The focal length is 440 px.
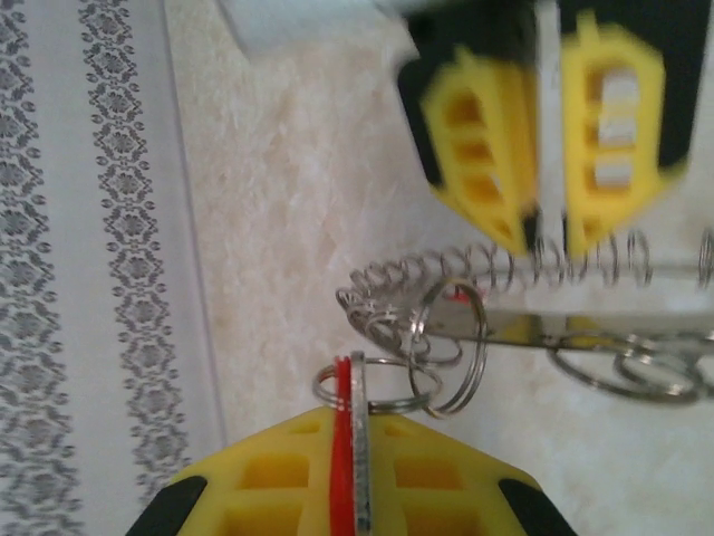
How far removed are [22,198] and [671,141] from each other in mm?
623

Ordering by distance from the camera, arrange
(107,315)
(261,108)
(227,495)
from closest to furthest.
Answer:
1. (227,495)
2. (261,108)
3. (107,315)

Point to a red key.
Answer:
[343,386]

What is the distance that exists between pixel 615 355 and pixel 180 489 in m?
0.276

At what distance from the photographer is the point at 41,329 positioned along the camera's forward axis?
1.650 ft

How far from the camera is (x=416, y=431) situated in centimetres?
8.0

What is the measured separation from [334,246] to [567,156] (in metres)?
0.331

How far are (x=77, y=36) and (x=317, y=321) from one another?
0.523 meters

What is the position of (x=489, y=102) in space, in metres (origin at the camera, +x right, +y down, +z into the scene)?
(0.035, -0.042, 0.109)

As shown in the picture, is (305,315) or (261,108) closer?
(305,315)

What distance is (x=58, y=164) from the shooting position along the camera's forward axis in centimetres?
54.8

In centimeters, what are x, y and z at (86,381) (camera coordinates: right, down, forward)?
(-31.7, 13.2, 52.3)

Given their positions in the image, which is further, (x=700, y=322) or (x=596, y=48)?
(x=700, y=322)

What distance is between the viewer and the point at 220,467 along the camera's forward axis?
0.221 ft

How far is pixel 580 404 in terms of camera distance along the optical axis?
0.934ft

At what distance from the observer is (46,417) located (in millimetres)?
490

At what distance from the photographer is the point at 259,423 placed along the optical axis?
53.6cm

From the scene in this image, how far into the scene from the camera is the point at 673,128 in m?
0.095
